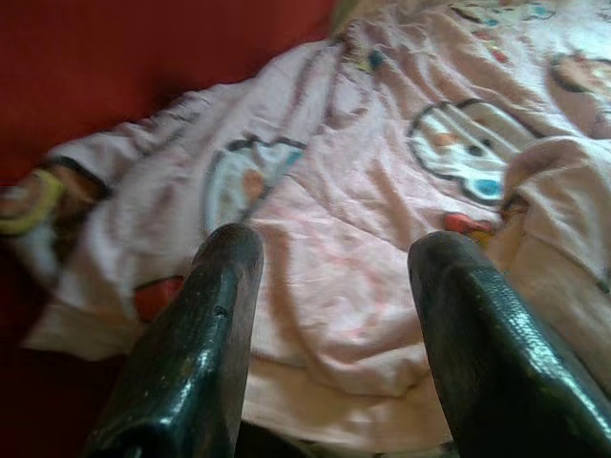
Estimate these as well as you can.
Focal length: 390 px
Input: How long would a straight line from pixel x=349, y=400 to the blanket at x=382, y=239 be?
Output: 15.8 cm
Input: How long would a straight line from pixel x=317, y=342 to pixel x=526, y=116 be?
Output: 42.1 cm
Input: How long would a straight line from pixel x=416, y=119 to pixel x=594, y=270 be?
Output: 32.8 cm
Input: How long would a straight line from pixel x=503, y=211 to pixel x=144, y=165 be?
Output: 35.7 cm
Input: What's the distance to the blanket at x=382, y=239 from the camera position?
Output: 39.5 cm
